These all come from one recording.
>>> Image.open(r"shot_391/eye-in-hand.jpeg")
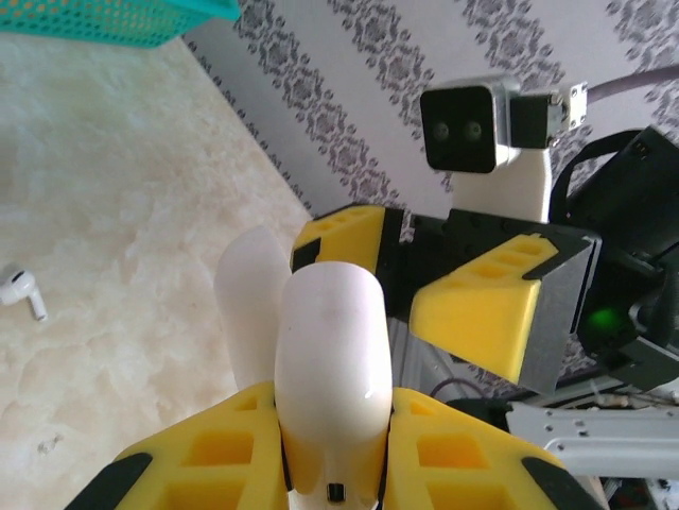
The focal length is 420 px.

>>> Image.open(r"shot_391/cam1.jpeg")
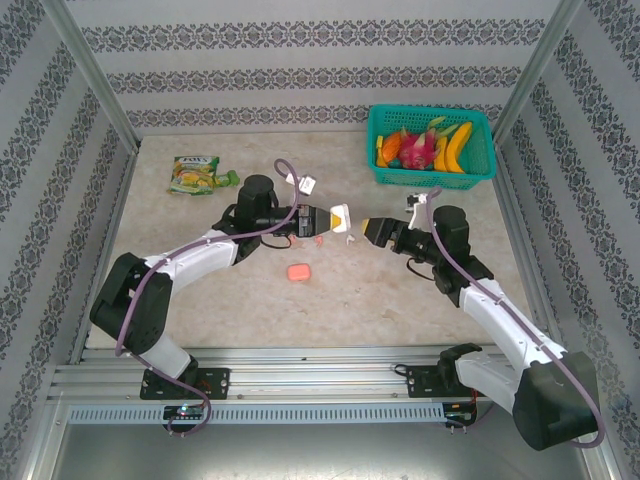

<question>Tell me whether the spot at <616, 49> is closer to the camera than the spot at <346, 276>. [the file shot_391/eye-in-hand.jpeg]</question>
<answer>No.</answer>
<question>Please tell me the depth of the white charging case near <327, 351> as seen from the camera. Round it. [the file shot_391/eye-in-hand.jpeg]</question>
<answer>7 centimeters.</answer>
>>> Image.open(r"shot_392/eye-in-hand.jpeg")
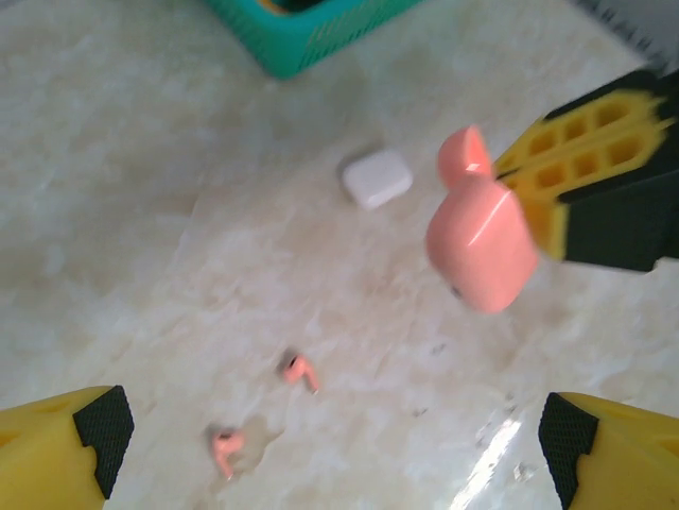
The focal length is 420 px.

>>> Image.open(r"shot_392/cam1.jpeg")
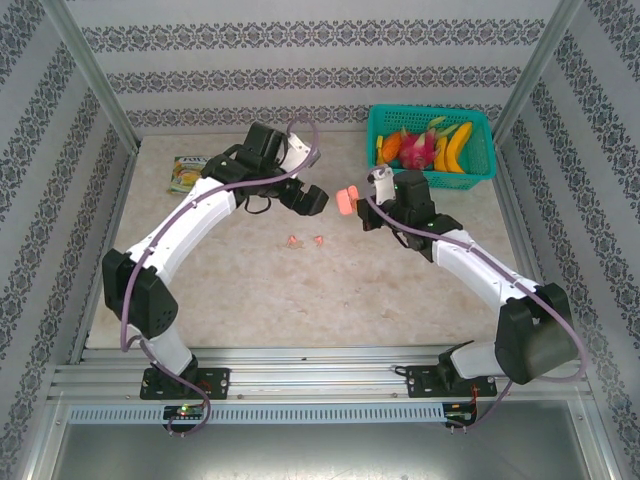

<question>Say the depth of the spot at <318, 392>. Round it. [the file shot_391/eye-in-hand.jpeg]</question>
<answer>7 centimeters.</answer>
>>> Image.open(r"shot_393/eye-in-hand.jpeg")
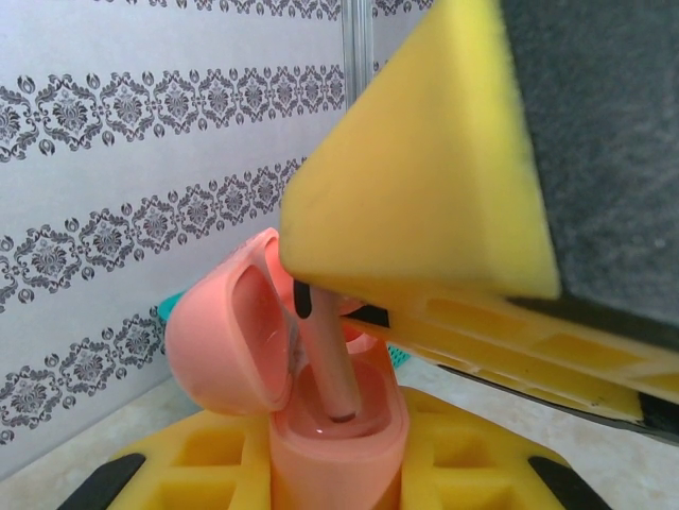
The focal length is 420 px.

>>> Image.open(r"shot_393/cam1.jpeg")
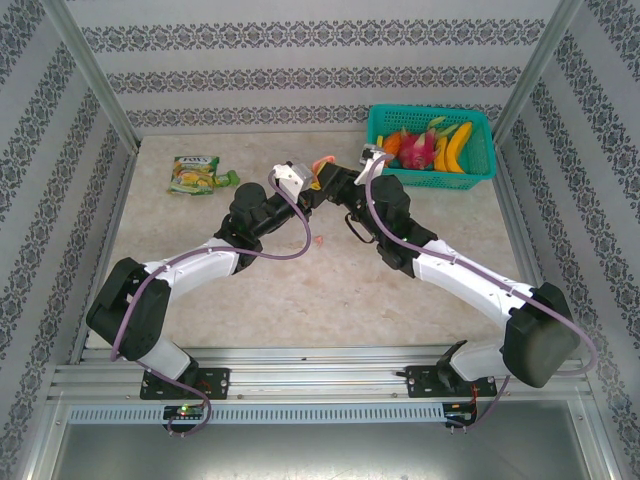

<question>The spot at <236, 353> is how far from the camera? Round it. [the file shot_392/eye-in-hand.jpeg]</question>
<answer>32 centimeters.</answer>
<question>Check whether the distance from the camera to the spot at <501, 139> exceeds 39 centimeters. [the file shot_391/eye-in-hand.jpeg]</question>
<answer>No.</answer>
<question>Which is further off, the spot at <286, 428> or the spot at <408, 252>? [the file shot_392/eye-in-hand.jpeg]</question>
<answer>The spot at <408, 252>.</answer>
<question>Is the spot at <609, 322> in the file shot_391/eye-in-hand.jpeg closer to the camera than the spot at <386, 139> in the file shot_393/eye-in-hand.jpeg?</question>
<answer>No.</answer>
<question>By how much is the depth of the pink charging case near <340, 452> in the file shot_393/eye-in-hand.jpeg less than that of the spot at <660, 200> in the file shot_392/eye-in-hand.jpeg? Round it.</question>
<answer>7 centimeters.</answer>
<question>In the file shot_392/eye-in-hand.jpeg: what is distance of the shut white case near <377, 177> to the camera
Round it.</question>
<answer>36 centimeters.</answer>
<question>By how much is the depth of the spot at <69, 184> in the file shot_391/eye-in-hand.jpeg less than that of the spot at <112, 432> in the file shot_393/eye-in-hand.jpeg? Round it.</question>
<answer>15 centimeters.</answer>
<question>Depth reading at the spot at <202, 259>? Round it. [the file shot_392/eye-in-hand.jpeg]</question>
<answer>34 centimeters.</answer>
